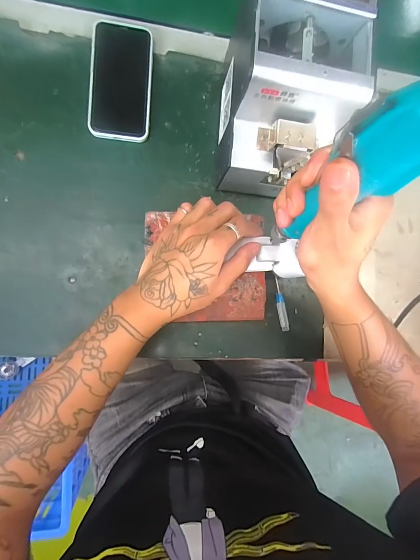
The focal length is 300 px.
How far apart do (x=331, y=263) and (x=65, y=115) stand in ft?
1.193

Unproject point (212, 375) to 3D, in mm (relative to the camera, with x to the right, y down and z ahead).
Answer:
(4, 189, 584)

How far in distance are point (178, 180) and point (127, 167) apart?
0.221ft

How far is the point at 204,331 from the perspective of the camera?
0.388 metres

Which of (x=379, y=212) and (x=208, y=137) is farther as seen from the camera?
(x=208, y=137)

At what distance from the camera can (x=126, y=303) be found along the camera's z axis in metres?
0.295

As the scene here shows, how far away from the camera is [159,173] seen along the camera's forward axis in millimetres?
393

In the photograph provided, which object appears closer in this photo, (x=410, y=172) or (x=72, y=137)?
(x=410, y=172)

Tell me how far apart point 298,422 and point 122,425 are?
0.898 meters

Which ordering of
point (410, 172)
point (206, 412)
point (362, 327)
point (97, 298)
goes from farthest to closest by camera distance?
point (206, 412) → point (97, 298) → point (362, 327) → point (410, 172)

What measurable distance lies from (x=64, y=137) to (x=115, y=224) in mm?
124

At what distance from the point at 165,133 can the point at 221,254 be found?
214 mm

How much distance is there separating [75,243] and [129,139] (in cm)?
15.1

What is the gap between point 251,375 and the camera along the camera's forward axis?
21.94 inches

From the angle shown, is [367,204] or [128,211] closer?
[367,204]

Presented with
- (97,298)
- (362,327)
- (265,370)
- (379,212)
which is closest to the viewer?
(379,212)

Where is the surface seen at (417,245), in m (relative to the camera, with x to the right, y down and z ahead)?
(0.317, -0.053, 0.452)

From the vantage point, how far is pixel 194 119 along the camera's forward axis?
15.75 inches

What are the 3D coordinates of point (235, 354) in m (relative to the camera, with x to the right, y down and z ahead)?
(0.034, 0.099, 0.394)

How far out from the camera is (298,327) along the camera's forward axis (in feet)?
1.344

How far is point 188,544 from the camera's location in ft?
0.802

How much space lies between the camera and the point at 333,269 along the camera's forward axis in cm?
25.0

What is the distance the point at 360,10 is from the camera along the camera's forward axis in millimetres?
287
